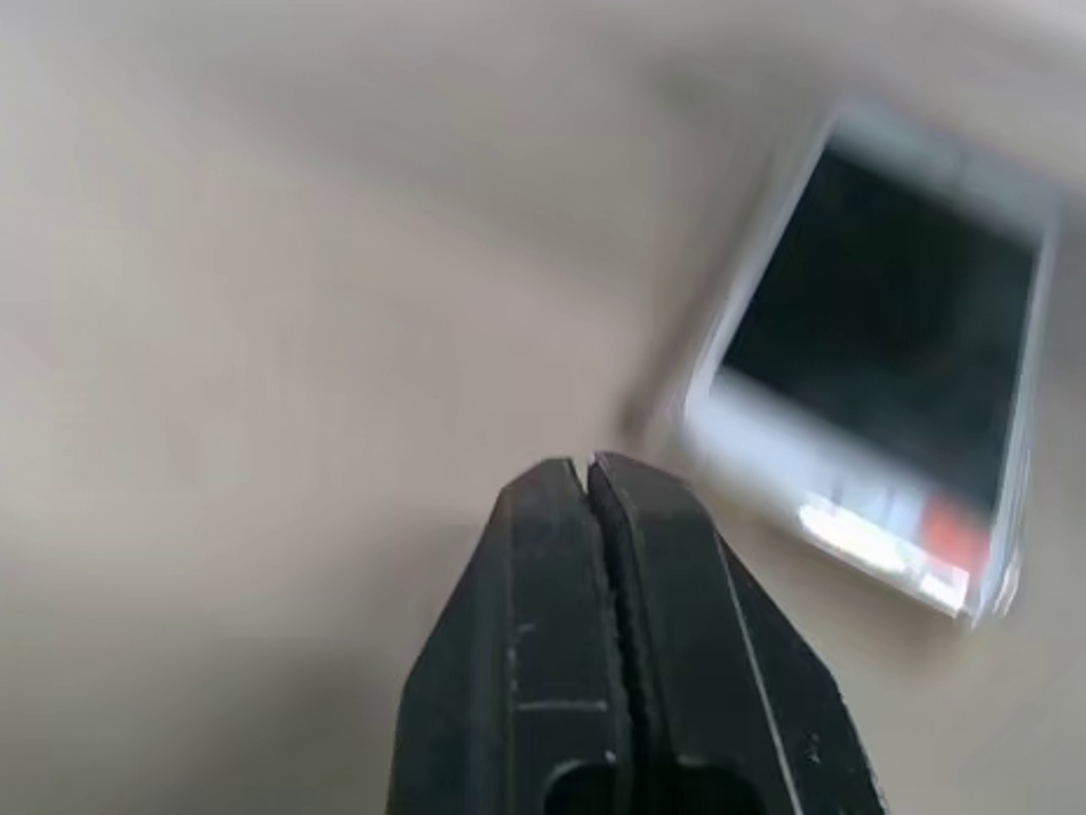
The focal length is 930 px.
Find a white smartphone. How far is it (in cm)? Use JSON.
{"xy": [860, 396], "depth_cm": 14.4}
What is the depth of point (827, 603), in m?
0.119
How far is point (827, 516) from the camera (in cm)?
12.5
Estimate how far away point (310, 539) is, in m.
0.101
